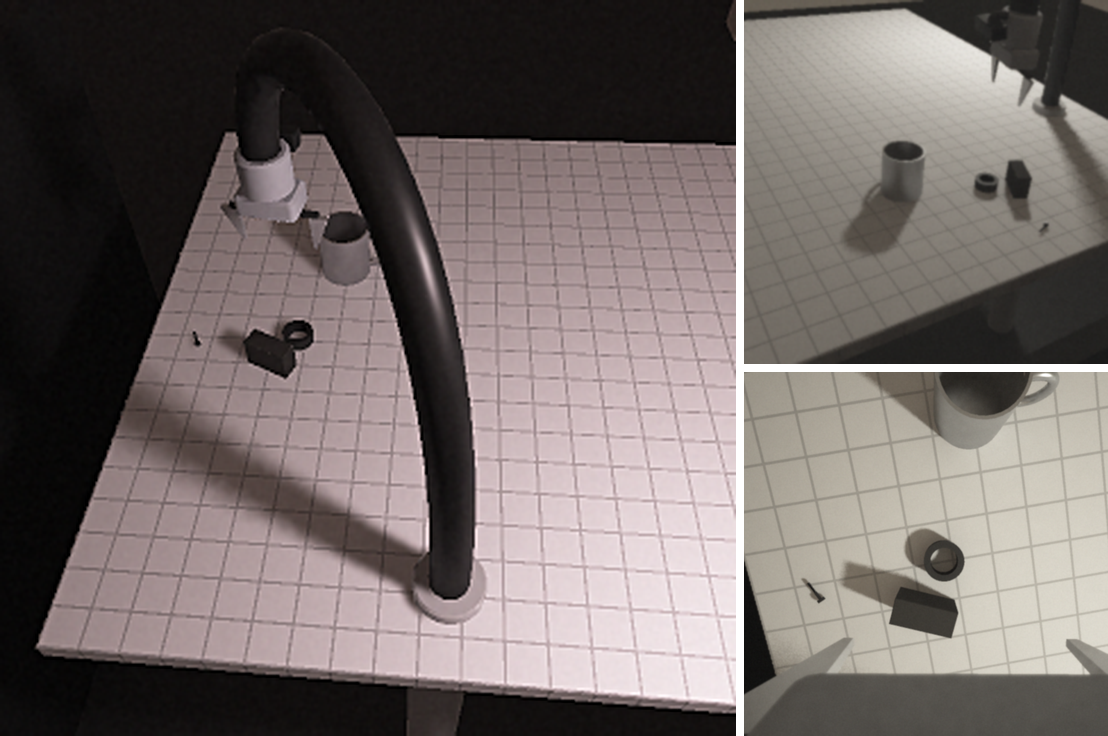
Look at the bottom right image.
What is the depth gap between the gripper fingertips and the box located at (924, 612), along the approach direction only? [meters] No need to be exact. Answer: 0.15 meters from the fingertips.
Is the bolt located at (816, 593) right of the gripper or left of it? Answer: Left, as far as I can tell.
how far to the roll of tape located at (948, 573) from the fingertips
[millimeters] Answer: 186 millimeters away.
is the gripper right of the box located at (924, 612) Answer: yes
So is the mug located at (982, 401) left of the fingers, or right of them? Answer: It's right for the mug located at (982, 401).
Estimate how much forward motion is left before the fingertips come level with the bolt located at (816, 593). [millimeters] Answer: Something like 189 millimeters.
